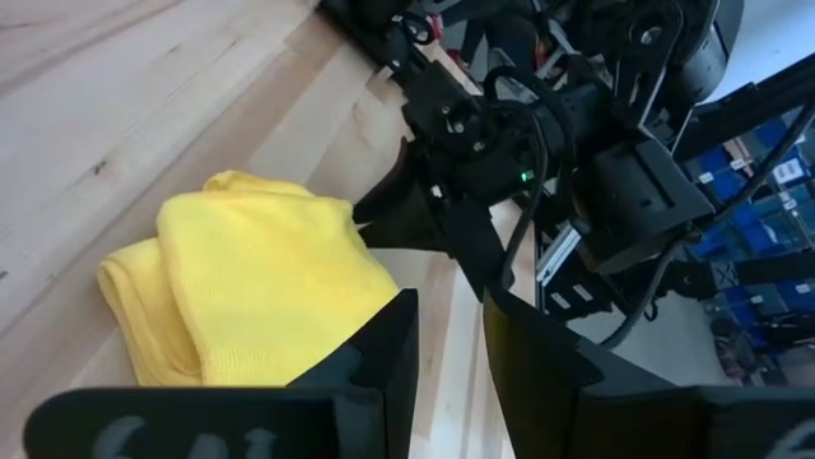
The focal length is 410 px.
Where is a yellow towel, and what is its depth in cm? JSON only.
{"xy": [242, 293], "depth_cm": 22.0}
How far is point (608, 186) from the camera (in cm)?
24.4
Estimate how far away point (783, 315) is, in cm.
414.0
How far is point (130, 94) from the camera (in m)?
0.259
